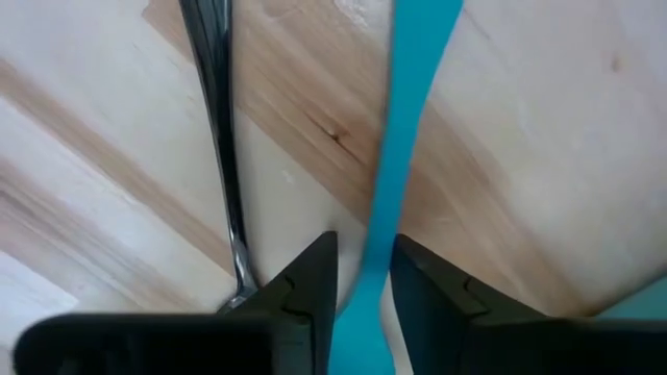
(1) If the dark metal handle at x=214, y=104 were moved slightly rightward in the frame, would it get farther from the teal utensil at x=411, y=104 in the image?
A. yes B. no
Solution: B
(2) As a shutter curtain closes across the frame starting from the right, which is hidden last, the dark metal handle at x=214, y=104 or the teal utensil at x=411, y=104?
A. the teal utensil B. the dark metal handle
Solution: B
